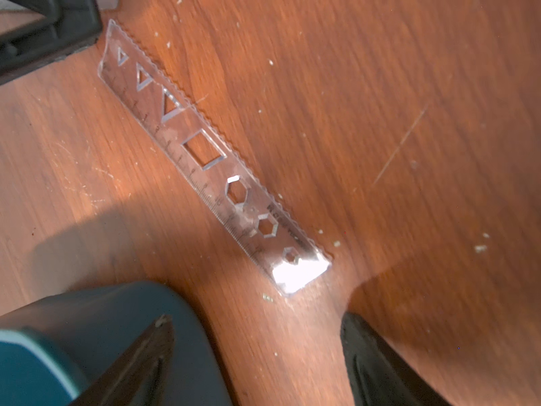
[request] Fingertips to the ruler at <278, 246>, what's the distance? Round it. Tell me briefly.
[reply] The ruler at <278, 246> sits 3 centimetres from the gripper's fingertips.
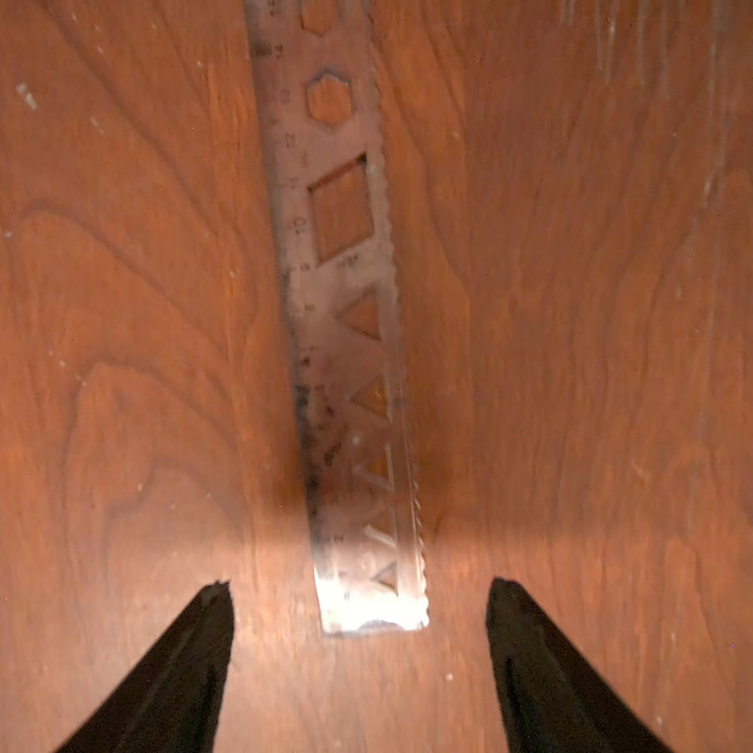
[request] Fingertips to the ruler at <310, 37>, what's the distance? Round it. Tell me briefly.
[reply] The ruler at <310, 37> sits 13 centimetres from the gripper's fingertips.
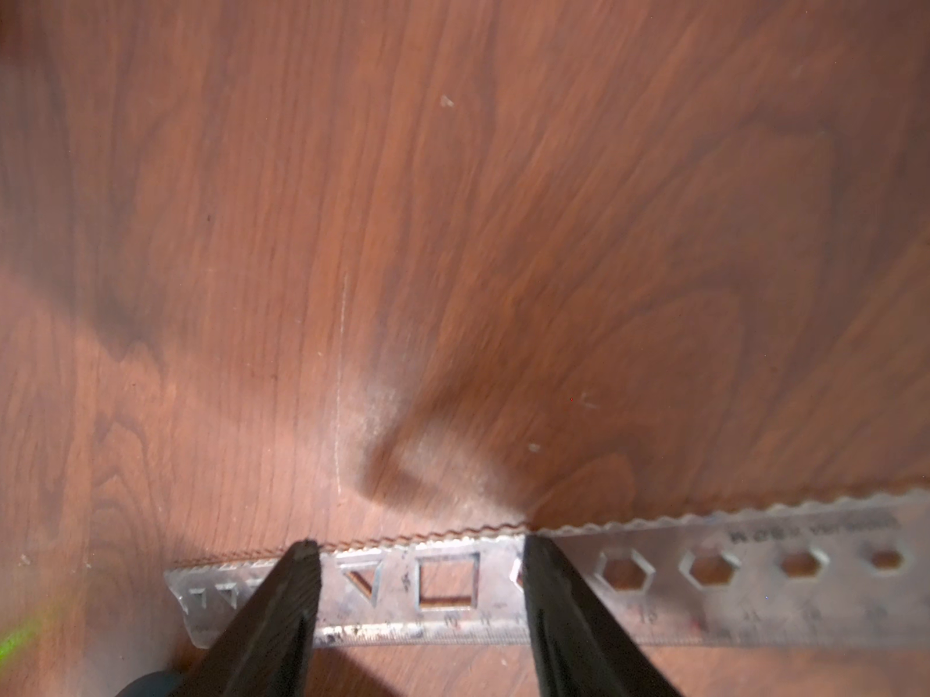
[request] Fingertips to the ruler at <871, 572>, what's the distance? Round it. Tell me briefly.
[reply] The ruler at <871, 572> sits 9 centimetres from the gripper's fingertips.
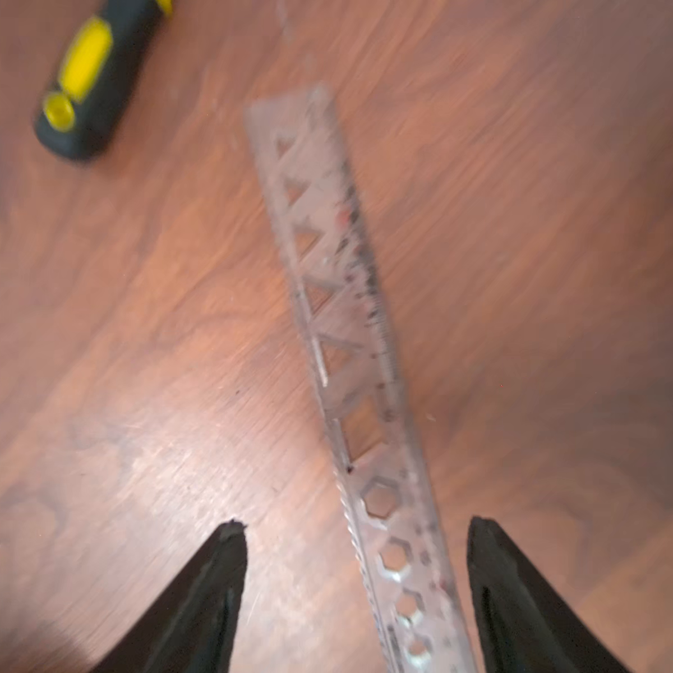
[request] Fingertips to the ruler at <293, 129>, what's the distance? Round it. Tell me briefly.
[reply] The ruler at <293, 129> sits 12 centimetres from the gripper's fingertips.
